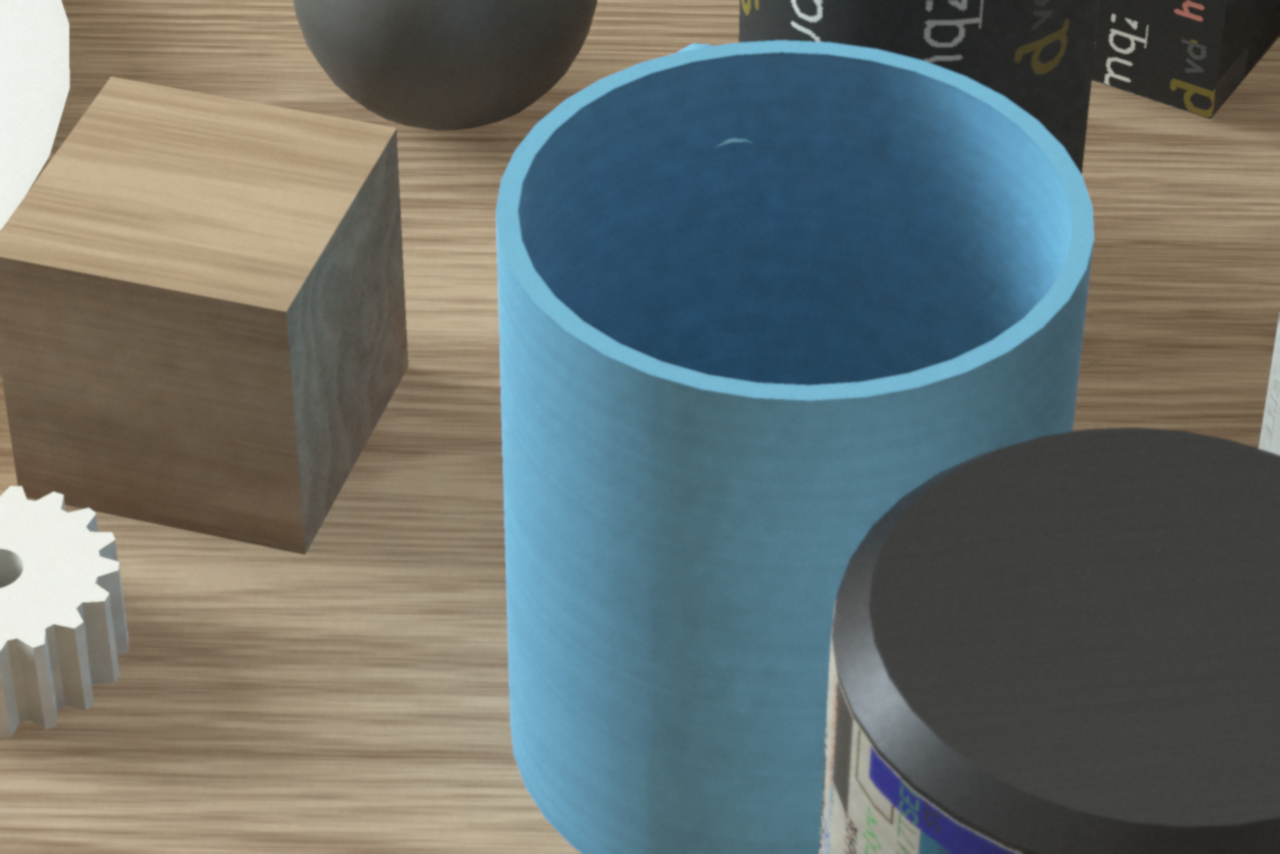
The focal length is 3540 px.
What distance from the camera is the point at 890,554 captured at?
41.0cm

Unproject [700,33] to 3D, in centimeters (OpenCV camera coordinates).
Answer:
(1.2, -7.7, 68.8)

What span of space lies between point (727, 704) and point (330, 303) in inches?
4.41

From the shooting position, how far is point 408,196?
0.647 metres

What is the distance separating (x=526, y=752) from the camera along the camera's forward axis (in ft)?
1.731

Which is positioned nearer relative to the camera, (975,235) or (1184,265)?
(975,235)

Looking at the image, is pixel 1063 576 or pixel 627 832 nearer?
pixel 1063 576

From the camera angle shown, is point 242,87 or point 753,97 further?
point 242,87

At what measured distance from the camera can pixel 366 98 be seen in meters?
0.643

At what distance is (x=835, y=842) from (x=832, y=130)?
138 millimetres

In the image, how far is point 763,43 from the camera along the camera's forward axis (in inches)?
20.14

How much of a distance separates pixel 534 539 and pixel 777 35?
0.111 meters

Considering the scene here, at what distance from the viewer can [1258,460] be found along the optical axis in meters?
0.423

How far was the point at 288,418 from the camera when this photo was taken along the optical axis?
0.555 meters

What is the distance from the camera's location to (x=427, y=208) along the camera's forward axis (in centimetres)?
64.4

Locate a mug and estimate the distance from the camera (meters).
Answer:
[734,484], 0.461 meters

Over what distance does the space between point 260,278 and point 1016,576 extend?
0.177m

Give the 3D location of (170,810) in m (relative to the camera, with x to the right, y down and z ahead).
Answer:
(-0.070, 0.057, 0.530)
